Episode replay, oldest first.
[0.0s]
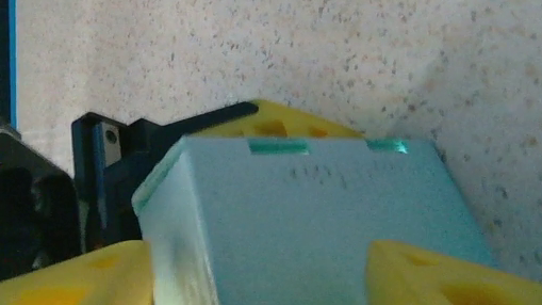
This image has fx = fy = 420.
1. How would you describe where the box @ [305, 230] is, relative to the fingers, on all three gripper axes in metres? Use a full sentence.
Using the gripper's own axes, the move from the fingertips to the box @ [305, 230] is 0.011 m right, 0.001 m up and 0.009 m forward.
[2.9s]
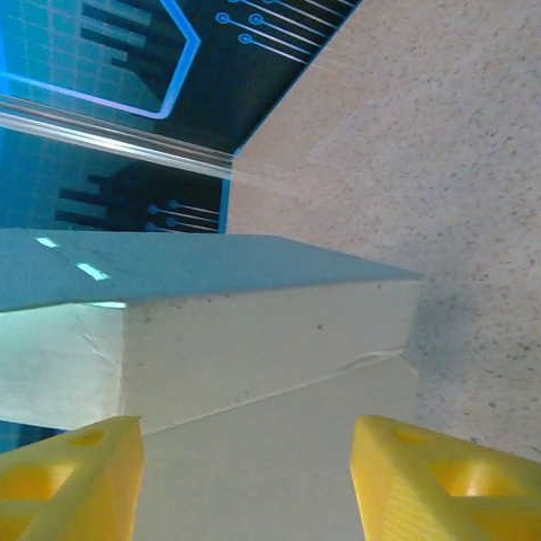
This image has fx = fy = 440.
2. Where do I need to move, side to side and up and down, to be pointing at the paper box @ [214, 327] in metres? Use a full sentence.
To point right at the paper box @ [214, 327], I need to shift 0.009 m left and 0.002 m up.
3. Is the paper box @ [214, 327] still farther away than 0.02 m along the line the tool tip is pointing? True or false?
true
